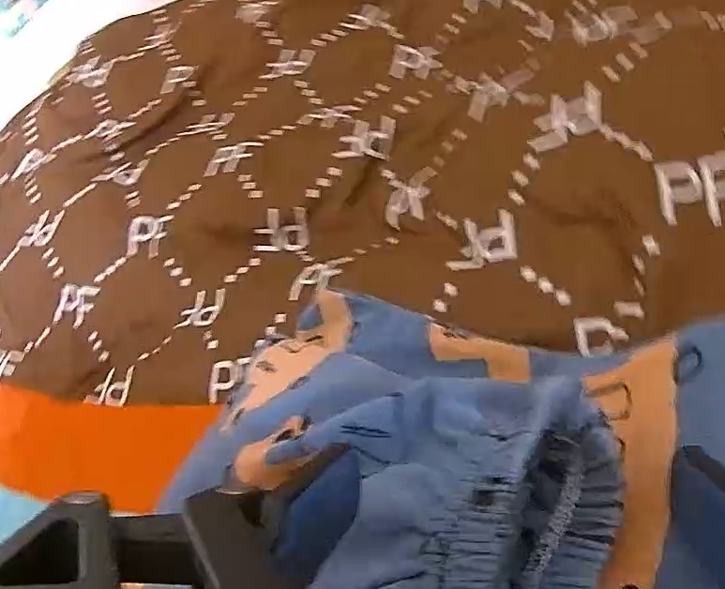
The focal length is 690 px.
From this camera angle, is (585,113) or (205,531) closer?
(205,531)

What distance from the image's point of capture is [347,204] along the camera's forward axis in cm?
40.1

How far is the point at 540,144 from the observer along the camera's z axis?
0.29 metres

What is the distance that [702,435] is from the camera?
0.528 ft

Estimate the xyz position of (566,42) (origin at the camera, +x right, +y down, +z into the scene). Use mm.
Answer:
(109, -141, 362)

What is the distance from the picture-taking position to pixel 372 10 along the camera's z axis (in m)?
0.51

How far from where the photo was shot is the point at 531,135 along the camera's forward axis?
0.30m

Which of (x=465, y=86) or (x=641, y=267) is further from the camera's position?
(x=465, y=86)

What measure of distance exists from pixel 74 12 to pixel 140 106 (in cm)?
40.4

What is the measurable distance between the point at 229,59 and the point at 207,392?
0.900 feet

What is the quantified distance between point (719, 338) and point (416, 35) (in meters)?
0.37

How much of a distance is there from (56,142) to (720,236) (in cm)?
49.3

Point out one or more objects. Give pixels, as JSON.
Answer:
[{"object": "gathered elastic waistband", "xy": [552, 489]}]

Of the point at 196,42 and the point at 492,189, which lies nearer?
the point at 492,189

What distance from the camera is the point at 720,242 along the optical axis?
0.739 feet

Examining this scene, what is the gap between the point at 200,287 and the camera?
0.43 meters

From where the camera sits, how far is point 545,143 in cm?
29.3

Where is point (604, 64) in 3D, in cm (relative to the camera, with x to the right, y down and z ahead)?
(10.7, -10.6, 29.6)
